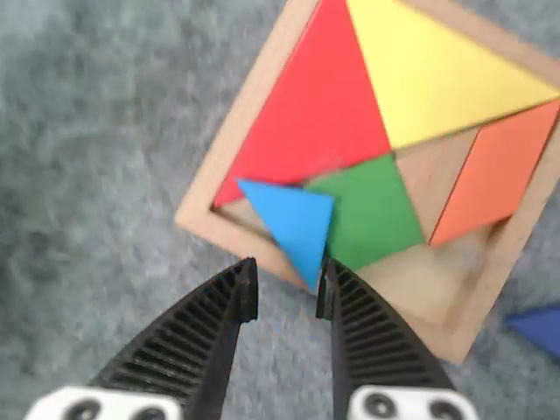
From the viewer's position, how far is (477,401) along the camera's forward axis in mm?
164

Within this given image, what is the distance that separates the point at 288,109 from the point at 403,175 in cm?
5.0

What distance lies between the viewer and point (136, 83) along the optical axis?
0.508 ft

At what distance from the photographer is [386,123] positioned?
0.486 feet

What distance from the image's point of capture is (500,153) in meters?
0.150

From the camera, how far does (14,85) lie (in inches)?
6.03

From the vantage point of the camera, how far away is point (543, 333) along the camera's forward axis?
0.513ft

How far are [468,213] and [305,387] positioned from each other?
0.304ft

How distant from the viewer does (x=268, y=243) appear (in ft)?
0.489

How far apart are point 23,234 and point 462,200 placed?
168mm

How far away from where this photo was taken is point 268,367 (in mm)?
158

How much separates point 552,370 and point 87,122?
0.214m

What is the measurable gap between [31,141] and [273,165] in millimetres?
94

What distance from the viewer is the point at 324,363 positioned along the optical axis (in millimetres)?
159

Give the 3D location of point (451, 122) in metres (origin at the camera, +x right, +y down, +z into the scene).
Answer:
(0.066, -0.031, 0.149)

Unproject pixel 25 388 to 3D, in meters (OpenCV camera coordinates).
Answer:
(-0.098, 0.072, 0.156)

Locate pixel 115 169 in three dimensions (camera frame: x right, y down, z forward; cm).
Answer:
(-6.2, -1.4, 15.5)
